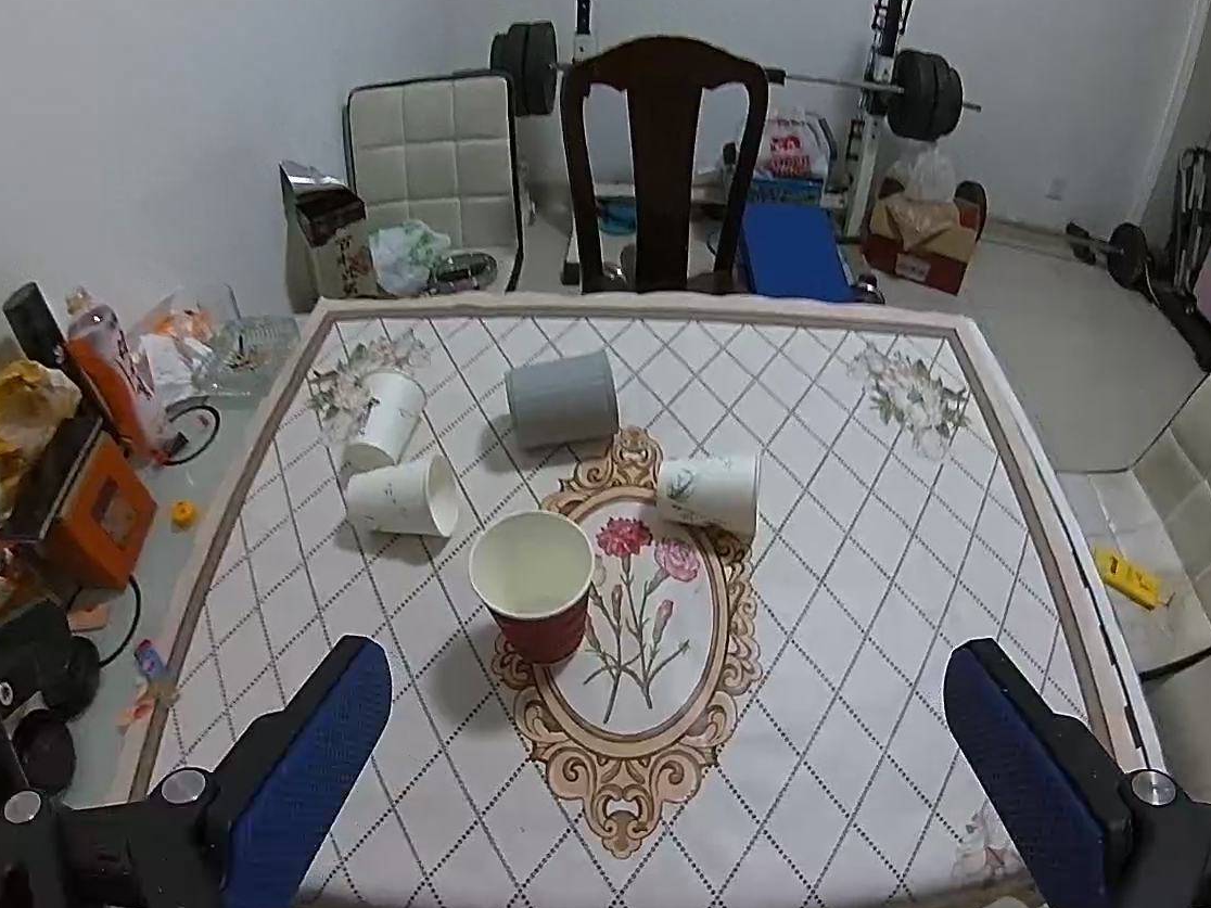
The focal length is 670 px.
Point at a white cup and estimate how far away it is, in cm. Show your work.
Position in the image: (710, 488)
Edges: (654, 499), (757, 499)
Size in pixels = 757 - 654 = 103 px
Actual size ≈ 8.8 cm
Distance from the camera = focal length · actual size / size in pixels = 670 · 8.8 / 103 = 57.2 cm
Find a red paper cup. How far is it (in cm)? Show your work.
Position in the image: (536, 586)
Edges: (470, 580), (589, 594)
Size in pixels = √((589 - 470)² + (594 - 580)²) = 120 px
Actual size ≈ 8.4 cm
Distance from the camera = focal length · actual size / size in pixels = 670 · 8.4 / 120 = 46.9 cm
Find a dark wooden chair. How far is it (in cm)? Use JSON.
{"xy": [663, 171], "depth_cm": 127.1}
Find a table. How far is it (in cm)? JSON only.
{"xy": [835, 692], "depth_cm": 49.2}
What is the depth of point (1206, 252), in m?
2.055
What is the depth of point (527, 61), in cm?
171.1
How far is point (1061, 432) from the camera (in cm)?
172.1
